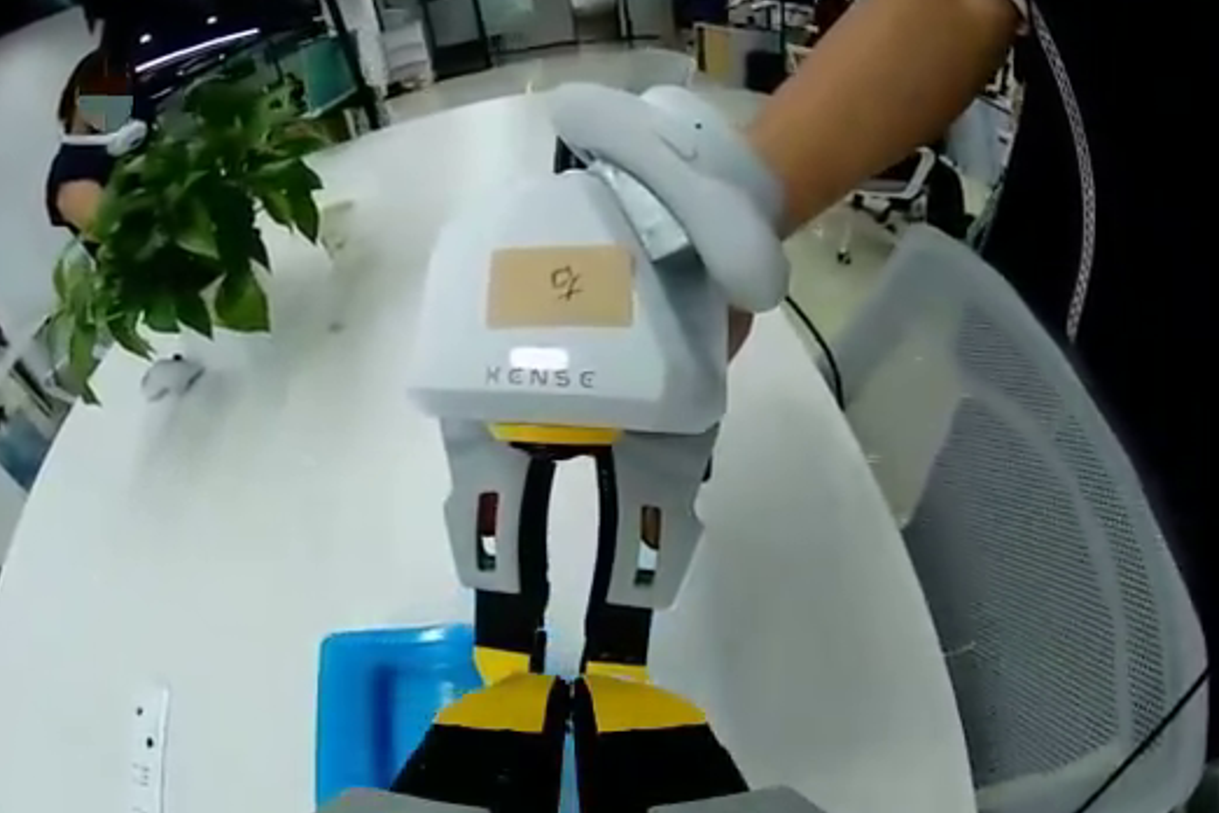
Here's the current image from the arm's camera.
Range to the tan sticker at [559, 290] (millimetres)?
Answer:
Roughly 82 millimetres
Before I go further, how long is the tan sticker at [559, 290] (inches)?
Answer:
Roughly 1.0 inches
